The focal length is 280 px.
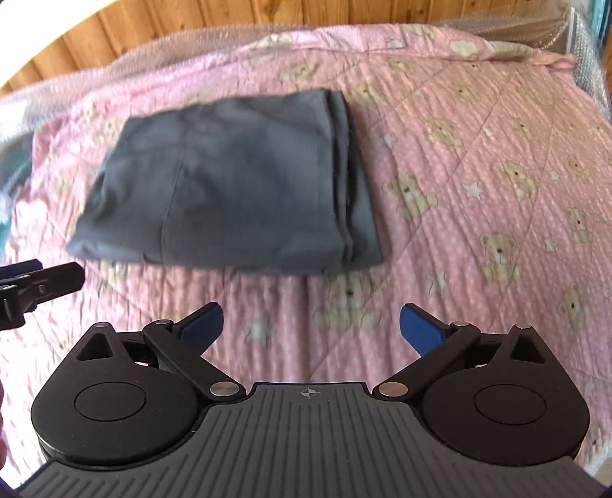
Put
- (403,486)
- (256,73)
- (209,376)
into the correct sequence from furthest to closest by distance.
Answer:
(256,73) > (209,376) > (403,486)

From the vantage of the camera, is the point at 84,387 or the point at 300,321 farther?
the point at 300,321

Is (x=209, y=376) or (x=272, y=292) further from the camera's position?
(x=272, y=292)

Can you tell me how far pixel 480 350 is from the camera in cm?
7.9

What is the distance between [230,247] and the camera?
239mm

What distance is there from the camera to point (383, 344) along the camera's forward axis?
0.212m

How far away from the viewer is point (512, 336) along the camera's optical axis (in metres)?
0.076

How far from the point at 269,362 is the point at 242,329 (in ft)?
0.119

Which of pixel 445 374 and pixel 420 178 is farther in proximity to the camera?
pixel 420 178

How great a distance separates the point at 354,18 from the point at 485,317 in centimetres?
62.1

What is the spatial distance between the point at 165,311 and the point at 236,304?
7.3 cm

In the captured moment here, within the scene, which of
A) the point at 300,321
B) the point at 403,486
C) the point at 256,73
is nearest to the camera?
the point at 403,486

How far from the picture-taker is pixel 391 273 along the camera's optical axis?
0.241 meters

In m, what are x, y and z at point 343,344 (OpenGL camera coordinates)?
(0.025, -0.071, -0.216)

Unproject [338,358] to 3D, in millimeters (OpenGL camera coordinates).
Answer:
(21, -80, -211)

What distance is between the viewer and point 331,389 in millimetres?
61

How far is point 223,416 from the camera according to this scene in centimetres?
5.1

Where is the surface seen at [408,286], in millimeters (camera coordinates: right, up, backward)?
(83, -27, -234)

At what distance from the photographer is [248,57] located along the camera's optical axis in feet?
1.375

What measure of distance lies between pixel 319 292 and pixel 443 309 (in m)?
0.108

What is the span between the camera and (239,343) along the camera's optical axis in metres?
0.223

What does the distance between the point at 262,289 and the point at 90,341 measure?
17.4 cm

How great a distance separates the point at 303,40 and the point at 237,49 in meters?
0.130
